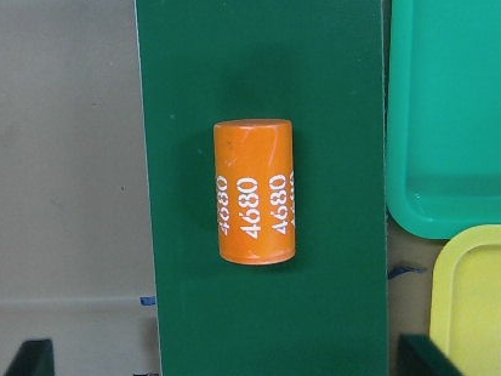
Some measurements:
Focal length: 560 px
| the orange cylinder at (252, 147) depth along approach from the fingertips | 0.164 metres. |
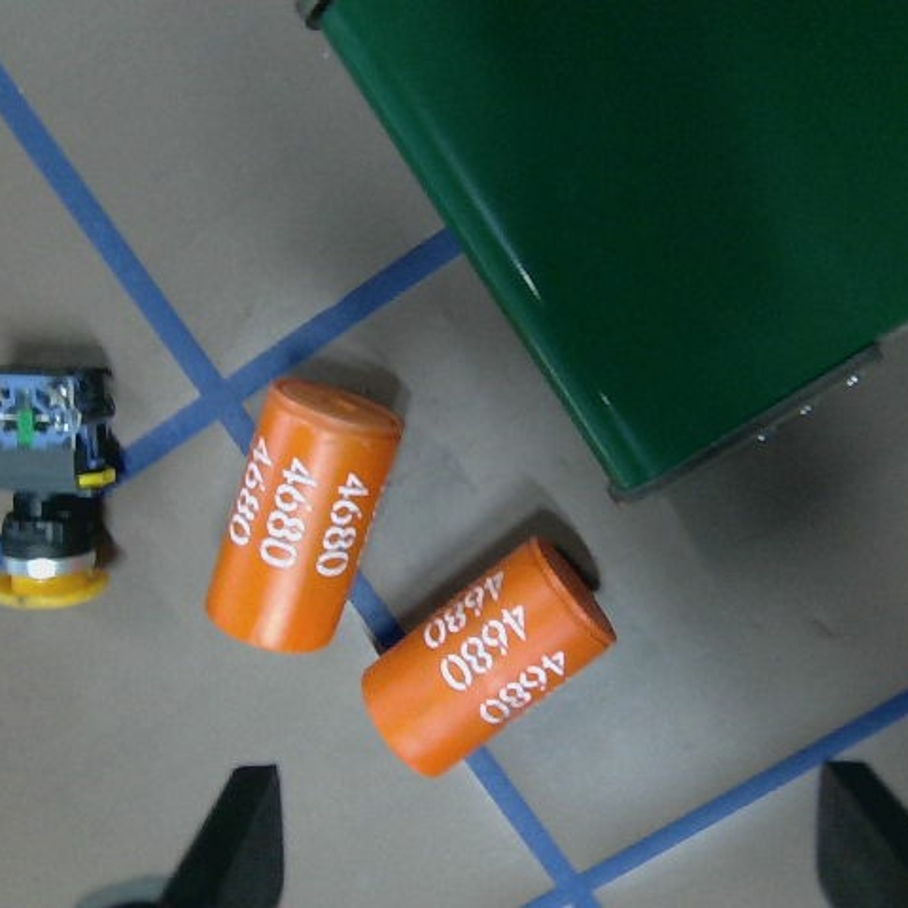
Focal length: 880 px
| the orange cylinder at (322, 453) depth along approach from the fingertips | 0.112 metres. |
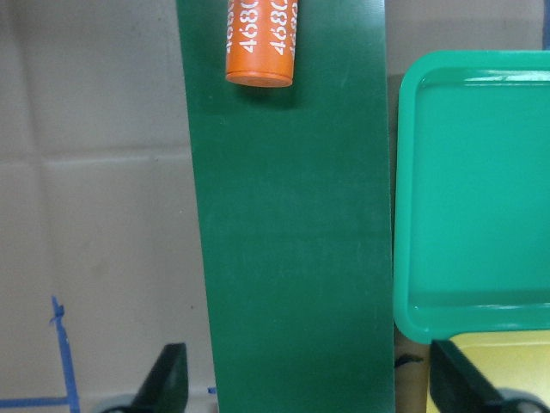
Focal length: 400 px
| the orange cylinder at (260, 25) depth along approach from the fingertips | 0.102 metres. |
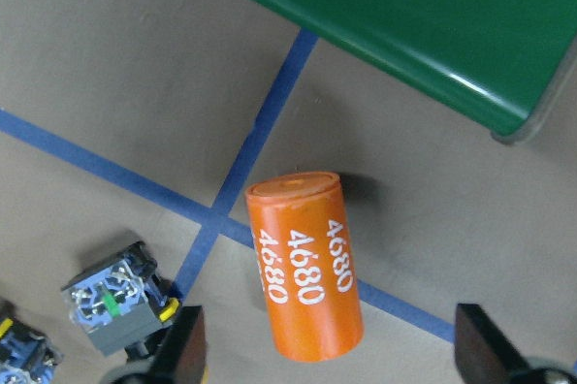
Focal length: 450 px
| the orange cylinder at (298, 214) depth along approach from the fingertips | 0.036 metres. |
